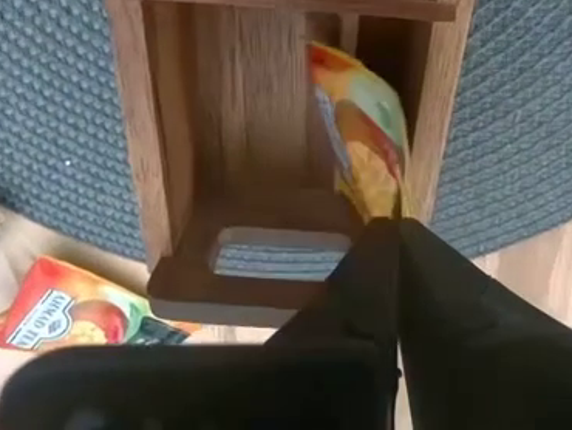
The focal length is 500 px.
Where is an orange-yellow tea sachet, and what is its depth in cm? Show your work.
Pixel: (359, 127)
Edge pixels: (328, 136), (403, 117)
Apparent span = sqrt((403 - 328)**2 + (136 - 117)**2) = 77 px
True span ~ 1.9 cm
Depth = focal length * true span / apparent span = 500 * 1.9 / 77 = 12.3 cm
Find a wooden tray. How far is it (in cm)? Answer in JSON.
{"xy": [161, 105], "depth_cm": 12.0}
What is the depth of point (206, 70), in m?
0.15
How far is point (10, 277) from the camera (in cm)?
21.6
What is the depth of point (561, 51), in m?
0.16
